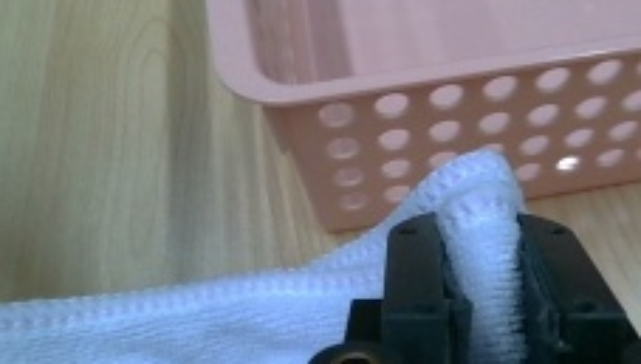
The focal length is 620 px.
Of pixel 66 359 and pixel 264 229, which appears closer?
pixel 66 359

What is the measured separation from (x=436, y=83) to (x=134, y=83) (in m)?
0.163

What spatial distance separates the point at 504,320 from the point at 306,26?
22.2 cm

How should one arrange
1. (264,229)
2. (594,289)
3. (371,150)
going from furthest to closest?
1. (264,229)
2. (371,150)
3. (594,289)

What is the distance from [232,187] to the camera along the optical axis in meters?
0.244

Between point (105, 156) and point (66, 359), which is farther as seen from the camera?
point (105, 156)

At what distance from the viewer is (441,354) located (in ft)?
0.228

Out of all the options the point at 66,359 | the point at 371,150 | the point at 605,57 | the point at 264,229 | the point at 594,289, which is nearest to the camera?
the point at 594,289

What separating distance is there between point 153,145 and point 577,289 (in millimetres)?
213

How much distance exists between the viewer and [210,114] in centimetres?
26.6

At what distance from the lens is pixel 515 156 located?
0.193 metres

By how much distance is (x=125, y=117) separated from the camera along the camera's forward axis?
0.891 feet

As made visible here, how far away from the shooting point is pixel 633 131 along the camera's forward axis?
18.9 cm

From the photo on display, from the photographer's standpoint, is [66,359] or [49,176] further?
[49,176]

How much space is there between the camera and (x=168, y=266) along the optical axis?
0.229m

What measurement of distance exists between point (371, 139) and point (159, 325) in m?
0.093

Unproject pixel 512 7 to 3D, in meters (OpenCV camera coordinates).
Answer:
(0.089, -0.081, 0.278)

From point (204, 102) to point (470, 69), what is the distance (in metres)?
0.141

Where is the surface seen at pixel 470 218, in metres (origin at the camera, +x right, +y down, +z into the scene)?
(0.024, 0.006, 0.095)

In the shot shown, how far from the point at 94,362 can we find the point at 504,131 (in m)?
0.128

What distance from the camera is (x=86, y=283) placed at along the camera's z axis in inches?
9.06

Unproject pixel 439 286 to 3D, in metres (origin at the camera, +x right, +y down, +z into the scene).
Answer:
(0.015, 0.013, 0.077)

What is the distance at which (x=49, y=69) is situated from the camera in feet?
0.958
